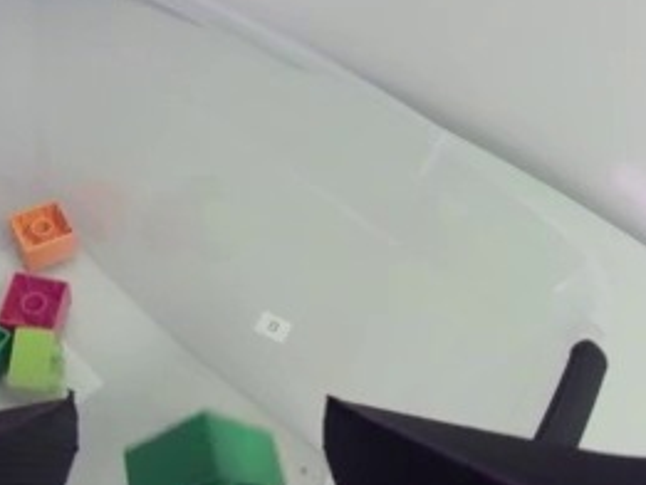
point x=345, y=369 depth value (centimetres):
28.6
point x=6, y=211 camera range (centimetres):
31.1
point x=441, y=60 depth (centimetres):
46.8
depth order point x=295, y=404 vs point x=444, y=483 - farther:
point x=295, y=404
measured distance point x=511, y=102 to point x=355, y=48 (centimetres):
14.7
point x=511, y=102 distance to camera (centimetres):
46.9
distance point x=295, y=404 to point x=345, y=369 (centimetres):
3.4
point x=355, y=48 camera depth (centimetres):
48.8
